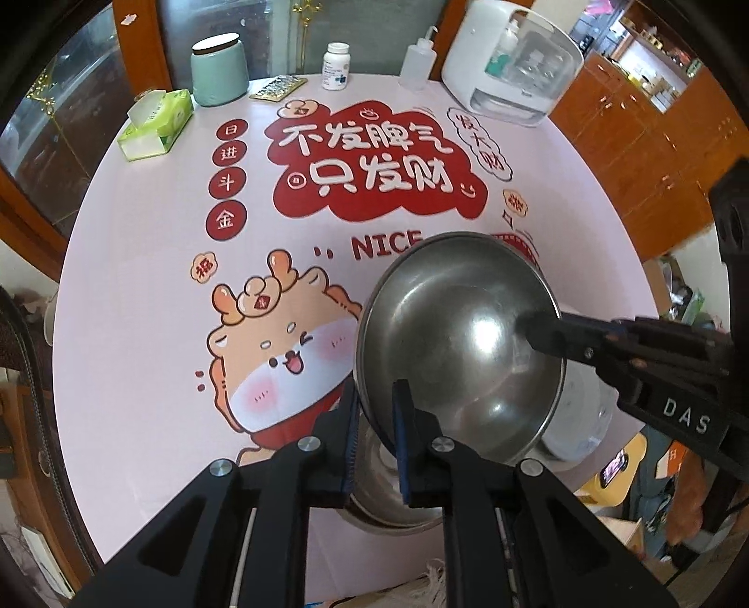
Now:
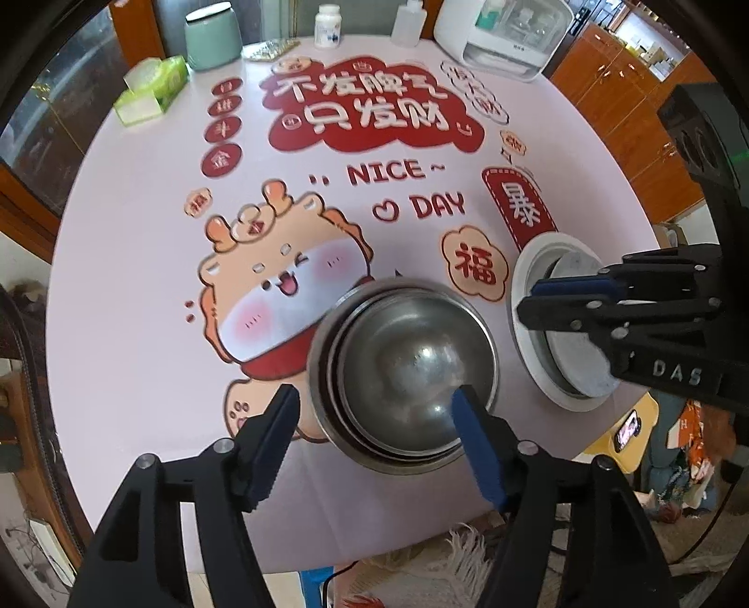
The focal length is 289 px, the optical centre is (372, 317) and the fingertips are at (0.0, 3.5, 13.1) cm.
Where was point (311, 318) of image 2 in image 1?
[316, 397]
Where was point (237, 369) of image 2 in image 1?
[247, 438]
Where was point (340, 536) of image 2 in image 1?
[337, 578]
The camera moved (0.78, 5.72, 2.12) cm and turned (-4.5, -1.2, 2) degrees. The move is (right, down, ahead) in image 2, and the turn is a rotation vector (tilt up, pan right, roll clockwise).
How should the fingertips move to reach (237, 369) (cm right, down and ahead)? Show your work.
In image 1: (247, 438)
Lens distortion: too large to triangulate
Estimated depth ≈ 23.7 cm
Right of the camera ≈ -12.2 cm
Down from the camera ≈ 4.7 cm
Offset = (right, down, depth) − fingertips = (-12.2, 4.7, 23.7) − (0.0, 3.5, 13.1) = (-12.2, 1.2, 10.6) cm
Would the fingertips close on that exact spot? no
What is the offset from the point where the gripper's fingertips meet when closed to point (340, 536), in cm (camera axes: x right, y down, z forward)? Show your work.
In image 1: (337, 578)
Lens distortion: too large to triangulate
Estimated depth ≈ 21.3 cm
Right of the camera ≈ -3.0 cm
Down from the camera ≈ 20.6 cm
Offset = (right, down, depth) − fingertips = (-3.0, 20.6, 21.3) − (0.0, 3.5, 13.1) = (-3.0, 17.1, 8.2) cm
Would the fingertips close on that exact spot? no
